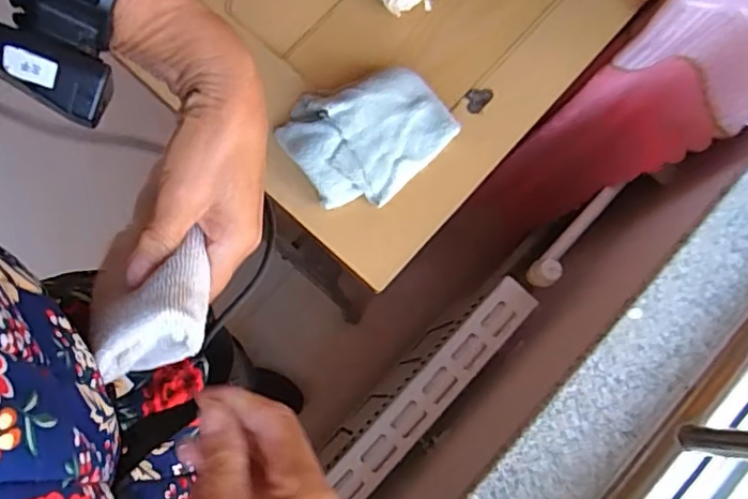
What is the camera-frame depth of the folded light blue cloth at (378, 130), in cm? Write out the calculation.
Edges: (308, 182), (428, 84)
Actual span parallel to the image plane: about 16.1 cm
Apparent span = sqrt((428 - 308)^2 + (182 - 84)^2) = 155 px
Focal length: about 620 px
Distance = focal length * actual span / apparent span = 620 * 16.1 / 155 = 64.4 cm
